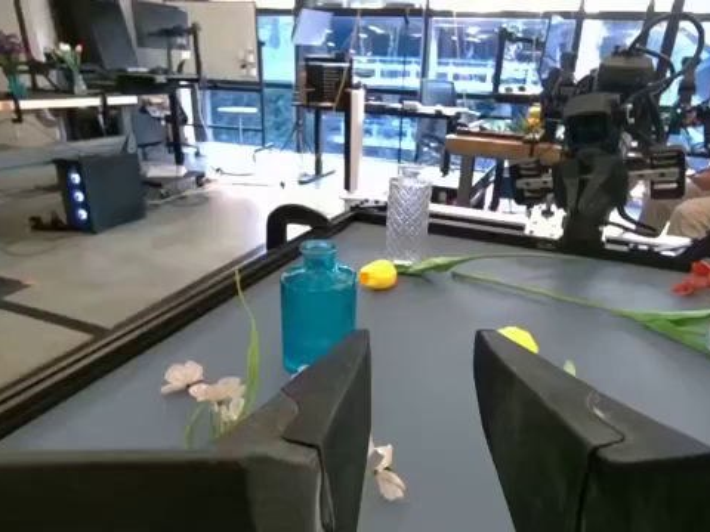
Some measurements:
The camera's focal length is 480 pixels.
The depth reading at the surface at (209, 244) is 3.1 m.
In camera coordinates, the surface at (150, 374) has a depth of 0.4 m.
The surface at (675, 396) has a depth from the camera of 0.4 m.
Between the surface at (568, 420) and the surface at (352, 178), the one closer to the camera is the surface at (568, 420).
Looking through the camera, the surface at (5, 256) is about 2.9 m away.
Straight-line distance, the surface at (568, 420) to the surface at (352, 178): 4.2 m.
